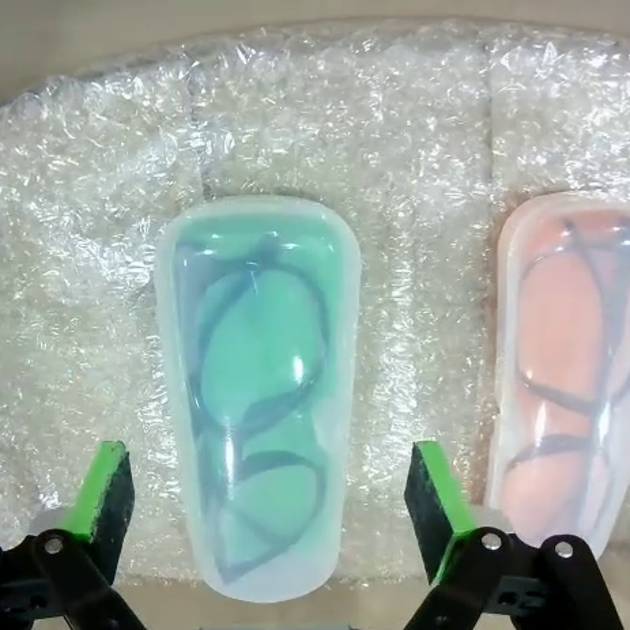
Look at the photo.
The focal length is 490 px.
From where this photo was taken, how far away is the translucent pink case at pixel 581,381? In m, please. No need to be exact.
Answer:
0.15 m
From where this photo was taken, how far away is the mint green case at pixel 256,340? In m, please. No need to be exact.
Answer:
0.16 m
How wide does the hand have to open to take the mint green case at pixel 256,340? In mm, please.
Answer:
67 mm
